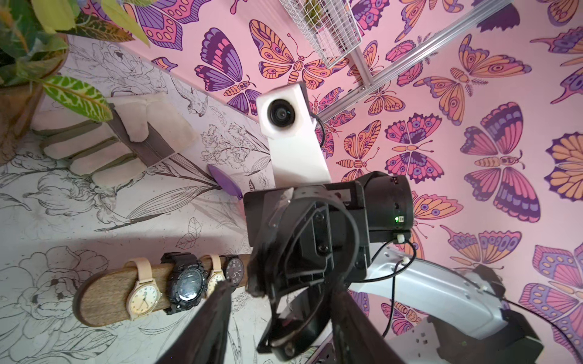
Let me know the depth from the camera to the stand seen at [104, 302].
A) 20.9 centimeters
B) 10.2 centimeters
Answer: A
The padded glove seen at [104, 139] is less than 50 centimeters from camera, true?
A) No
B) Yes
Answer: B
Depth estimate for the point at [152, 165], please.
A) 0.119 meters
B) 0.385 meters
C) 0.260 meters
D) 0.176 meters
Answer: B
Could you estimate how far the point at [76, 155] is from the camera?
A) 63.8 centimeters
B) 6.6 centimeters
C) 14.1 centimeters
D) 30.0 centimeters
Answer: D
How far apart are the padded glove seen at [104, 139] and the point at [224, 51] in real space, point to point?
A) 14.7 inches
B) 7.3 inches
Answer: A
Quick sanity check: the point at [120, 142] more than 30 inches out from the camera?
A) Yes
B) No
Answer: B
